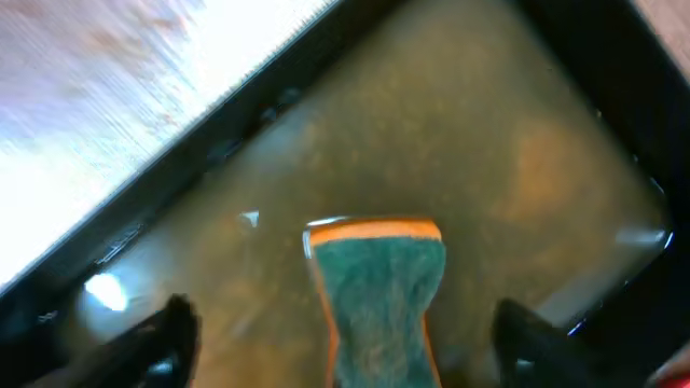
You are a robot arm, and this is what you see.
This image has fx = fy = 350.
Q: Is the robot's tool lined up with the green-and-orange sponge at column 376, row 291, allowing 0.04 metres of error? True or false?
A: True
